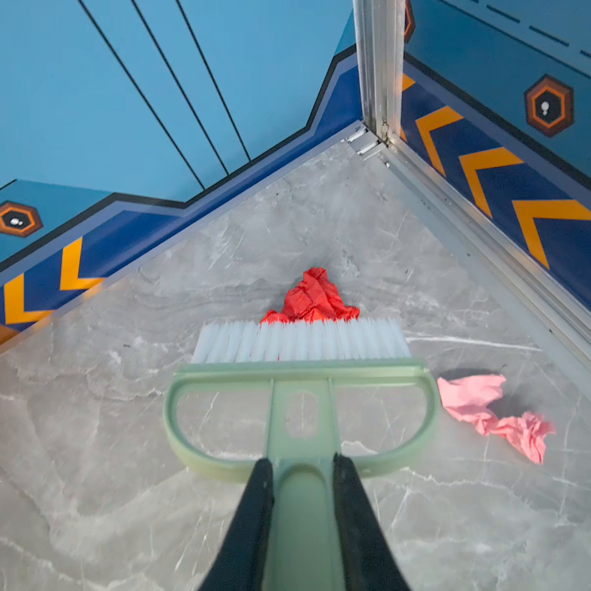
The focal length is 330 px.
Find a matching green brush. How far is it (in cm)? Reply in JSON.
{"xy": [303, 540], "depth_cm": 6.7}
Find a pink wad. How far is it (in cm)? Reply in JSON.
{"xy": [467, 395], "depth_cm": 28.2}
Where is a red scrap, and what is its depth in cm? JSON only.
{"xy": [312, 300], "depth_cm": 33.4}
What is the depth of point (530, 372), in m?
0.287
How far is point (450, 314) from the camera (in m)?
0.323
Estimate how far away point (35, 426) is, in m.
0.376
